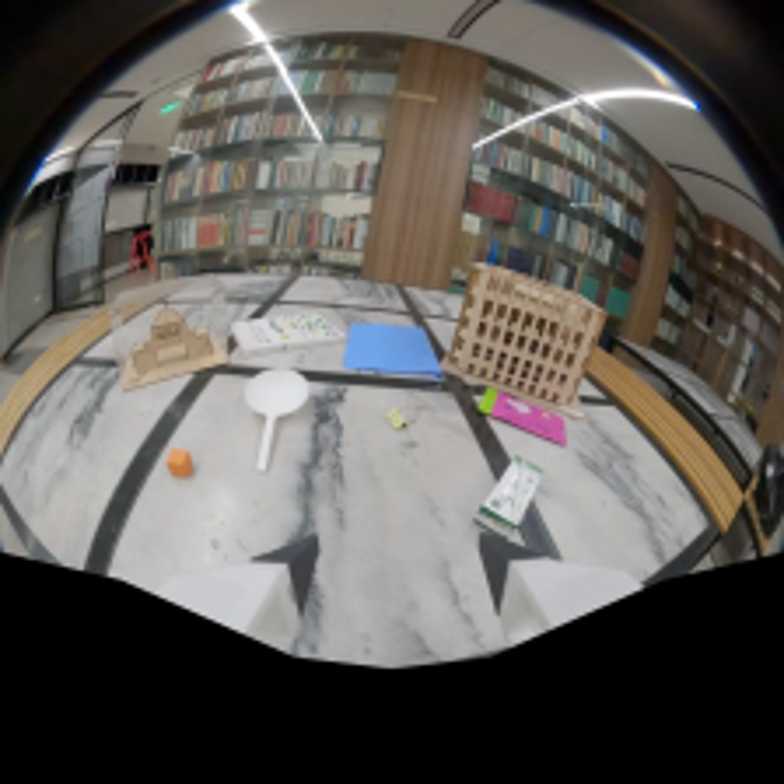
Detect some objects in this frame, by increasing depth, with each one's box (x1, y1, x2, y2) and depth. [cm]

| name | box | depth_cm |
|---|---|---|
| orange cube | [168, 448, 192, 480] | 33.3 |
| green and white packet | [476, 455, 542, 532] | 37.2 |
| white ladle | [245, 371, 308, 472] | 51.7 |
| pink notebook | [490, 392, 567, 444] | 62.8 |
| wooden lattice basket | [441, 266, 606, 416] | 66.5 |
| blue folder | [343, 322, 441, 378] | 79.8 |

